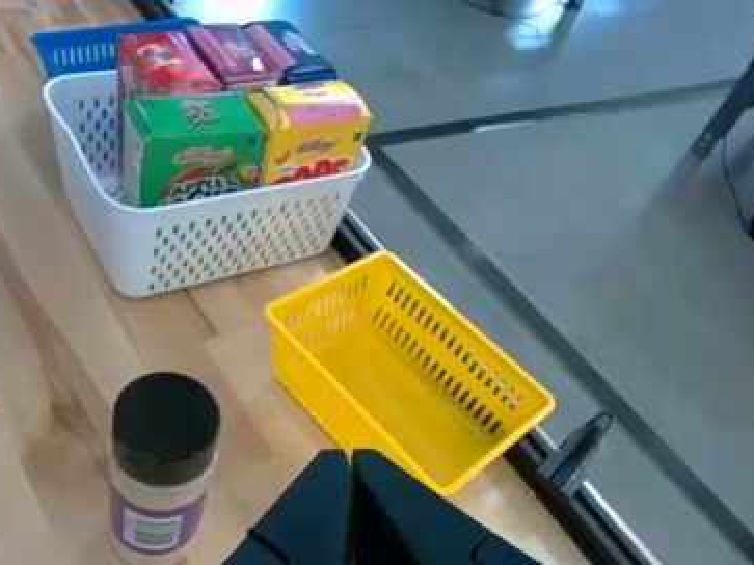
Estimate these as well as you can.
For a person standing where the camera is and facing the same way, which hand, left or right, is nearer to the white perforated bin seen at (181, 246)? Left
Were the photo reflected across its vertical midline, where would the dark-lidded jar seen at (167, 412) end up, right or left? Right
